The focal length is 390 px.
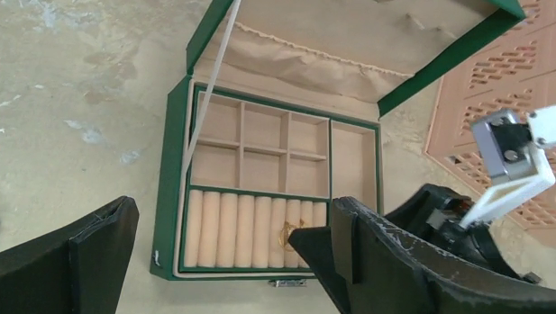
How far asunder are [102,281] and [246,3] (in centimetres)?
23.1

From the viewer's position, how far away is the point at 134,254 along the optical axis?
1.109 feet

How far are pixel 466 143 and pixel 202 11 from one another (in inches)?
14.62

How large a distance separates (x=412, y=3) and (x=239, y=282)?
0.297 m

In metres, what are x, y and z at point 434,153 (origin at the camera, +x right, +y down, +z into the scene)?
(0.220, -0.006, 0.556)

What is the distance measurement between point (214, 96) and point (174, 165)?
71mm

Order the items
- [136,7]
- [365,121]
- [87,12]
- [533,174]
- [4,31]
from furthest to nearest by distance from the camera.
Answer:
1. [365,121]
2. [136,7]
3. [87,12]
4. [4,31]
5. [533,174]

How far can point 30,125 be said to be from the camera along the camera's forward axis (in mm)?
310

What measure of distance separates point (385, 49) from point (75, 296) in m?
0.331

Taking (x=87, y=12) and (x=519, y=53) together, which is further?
(x=519, y=53)

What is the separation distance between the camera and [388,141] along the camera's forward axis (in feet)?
1.737

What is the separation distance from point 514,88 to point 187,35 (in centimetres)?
40.4

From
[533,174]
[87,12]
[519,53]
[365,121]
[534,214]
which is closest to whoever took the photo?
[533,174]

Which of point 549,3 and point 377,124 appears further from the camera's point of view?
point 549,3

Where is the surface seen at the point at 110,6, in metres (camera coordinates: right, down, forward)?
(-0.163, -0.146, 0.360)

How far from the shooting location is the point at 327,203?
1.271ft

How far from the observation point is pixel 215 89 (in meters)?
0.341

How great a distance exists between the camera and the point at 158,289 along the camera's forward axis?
13.58 inches

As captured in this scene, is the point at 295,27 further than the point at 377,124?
No

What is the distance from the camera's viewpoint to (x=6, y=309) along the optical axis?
0.069 metres

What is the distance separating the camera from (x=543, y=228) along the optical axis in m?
0.632

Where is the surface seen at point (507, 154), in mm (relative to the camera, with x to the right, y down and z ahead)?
(121, -2, 210)

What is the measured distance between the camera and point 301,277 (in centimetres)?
35.5
